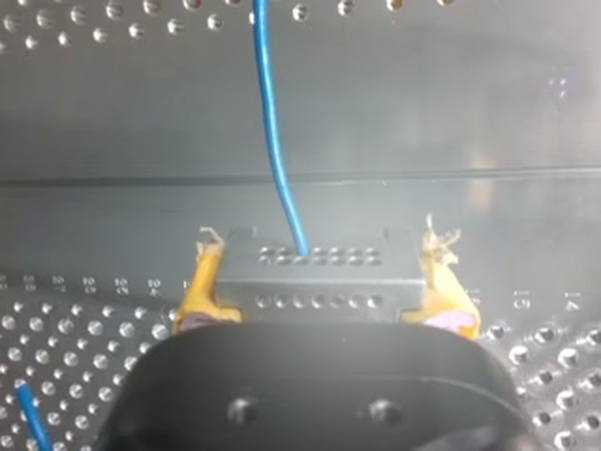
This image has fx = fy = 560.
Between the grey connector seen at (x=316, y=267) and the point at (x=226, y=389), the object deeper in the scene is the grey connector seen at (x=316, y=267).
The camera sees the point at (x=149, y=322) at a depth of 30.7 cm.
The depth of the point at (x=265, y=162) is 26.5 cm.
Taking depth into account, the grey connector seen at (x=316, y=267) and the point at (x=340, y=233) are 14.4 cm apart.
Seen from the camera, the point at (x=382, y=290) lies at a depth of 11.3 cm.
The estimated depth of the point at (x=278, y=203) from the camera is 26.8 cm.
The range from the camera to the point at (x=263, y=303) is 11.8 cm.
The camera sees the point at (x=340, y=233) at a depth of 26.2 cm.
